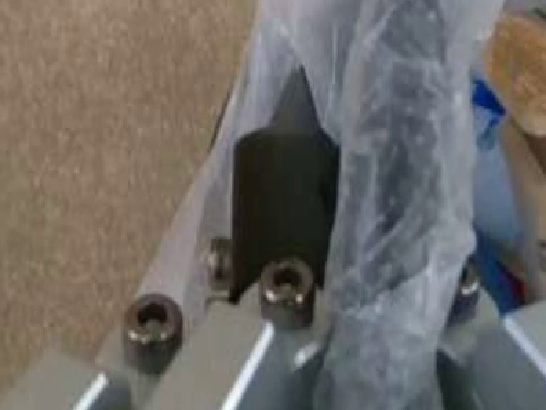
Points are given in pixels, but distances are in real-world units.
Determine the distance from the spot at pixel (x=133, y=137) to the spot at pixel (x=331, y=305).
16.4 in
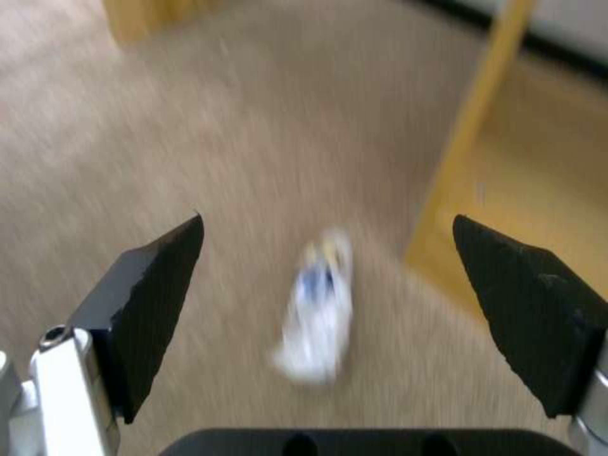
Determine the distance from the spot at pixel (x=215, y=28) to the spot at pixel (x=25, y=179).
16.9 in
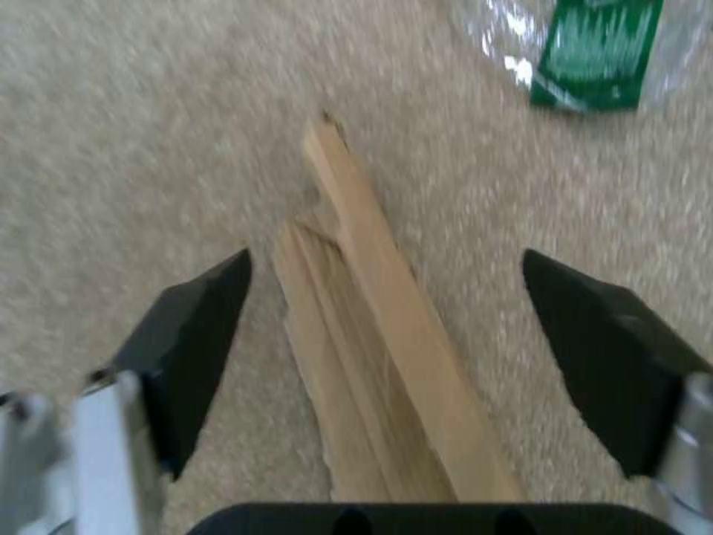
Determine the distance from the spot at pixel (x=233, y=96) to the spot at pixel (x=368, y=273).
5.2 in
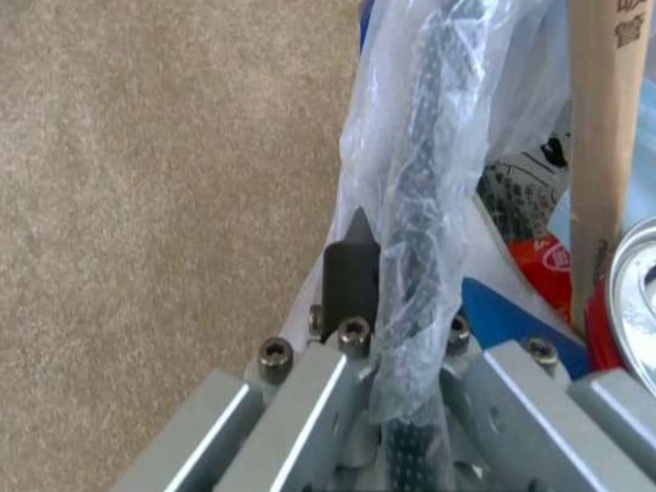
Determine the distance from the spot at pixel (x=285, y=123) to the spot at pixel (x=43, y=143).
10.3 in
